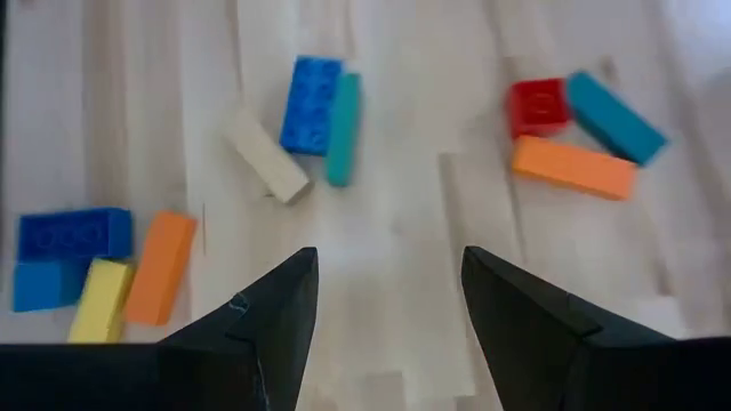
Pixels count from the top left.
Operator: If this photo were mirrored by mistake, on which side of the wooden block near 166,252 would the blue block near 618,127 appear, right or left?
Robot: left
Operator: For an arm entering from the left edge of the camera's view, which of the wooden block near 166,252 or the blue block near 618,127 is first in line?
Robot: the wooden block
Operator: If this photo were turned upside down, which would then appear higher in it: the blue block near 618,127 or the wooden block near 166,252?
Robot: the wooden block
